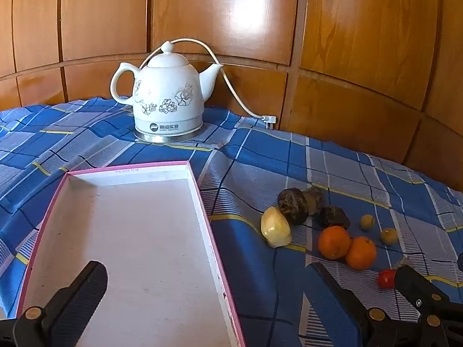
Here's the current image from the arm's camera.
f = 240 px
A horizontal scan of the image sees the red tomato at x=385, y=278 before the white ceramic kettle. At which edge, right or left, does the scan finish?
Left
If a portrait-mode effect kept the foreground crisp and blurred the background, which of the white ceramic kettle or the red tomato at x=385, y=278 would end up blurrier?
The white ceramic kettle
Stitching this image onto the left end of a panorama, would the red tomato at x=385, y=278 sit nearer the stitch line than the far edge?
Yes
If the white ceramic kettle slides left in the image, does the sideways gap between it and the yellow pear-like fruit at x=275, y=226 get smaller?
No
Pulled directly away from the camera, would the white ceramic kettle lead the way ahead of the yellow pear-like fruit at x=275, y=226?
Yes
